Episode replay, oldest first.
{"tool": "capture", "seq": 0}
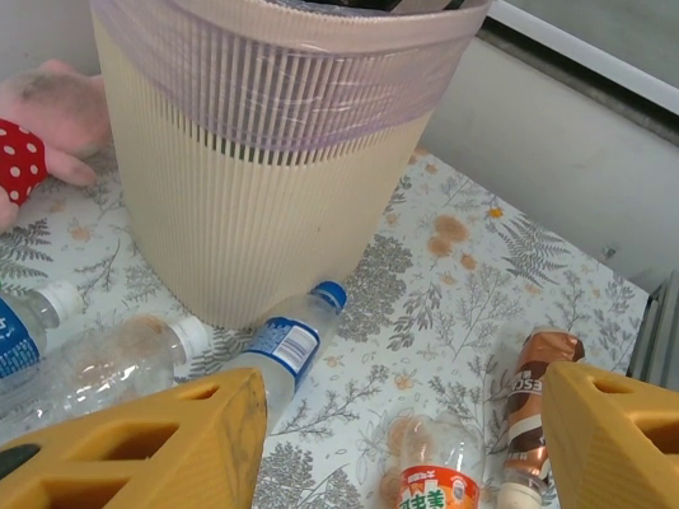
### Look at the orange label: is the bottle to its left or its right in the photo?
left

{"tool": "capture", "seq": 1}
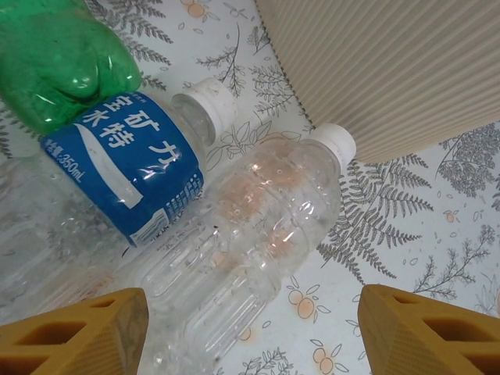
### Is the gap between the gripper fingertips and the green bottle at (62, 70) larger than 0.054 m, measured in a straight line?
Yes.

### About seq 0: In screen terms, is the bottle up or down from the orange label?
up

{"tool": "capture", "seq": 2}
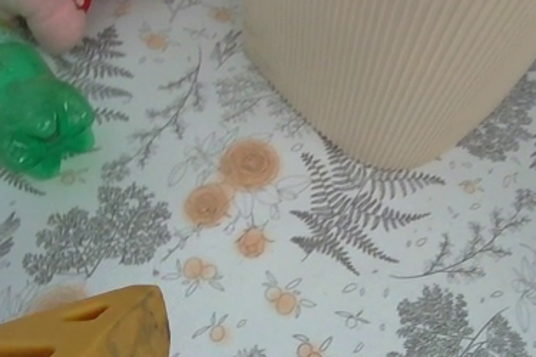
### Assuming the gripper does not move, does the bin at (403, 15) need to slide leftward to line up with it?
Yes.

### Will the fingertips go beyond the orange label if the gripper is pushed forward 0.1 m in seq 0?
No.

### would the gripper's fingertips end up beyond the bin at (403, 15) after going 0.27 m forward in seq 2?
Yes.

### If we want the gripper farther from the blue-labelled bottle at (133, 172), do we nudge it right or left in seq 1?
right

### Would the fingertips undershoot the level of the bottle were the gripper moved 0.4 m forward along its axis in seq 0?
No.

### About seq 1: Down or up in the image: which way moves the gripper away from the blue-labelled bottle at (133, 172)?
down

